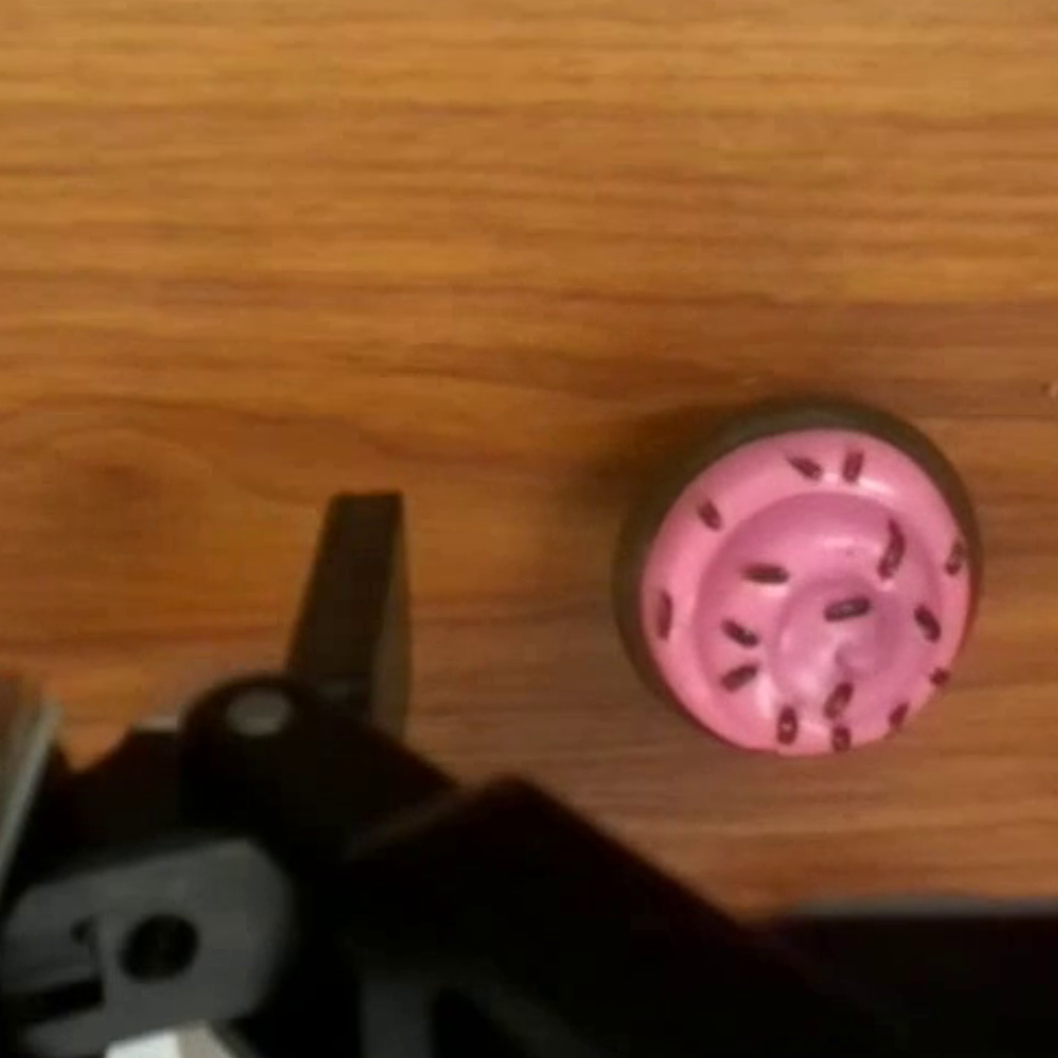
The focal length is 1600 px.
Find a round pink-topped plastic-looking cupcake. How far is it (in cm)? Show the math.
Pixel: (797, 544)
Opposite edges: (678, 706), (934, 450)
Apparent span = sqrt((934 - 678)^2 + (706 - 450)^2) = 362 px
Physical span: about 5.0 cm
Distance from the camera = focal length * physical span / apparent span = 1600 * 5.0 / 362 = 22.1 cm
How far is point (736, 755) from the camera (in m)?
0.26
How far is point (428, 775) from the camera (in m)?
0.11
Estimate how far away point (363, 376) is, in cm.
23.6
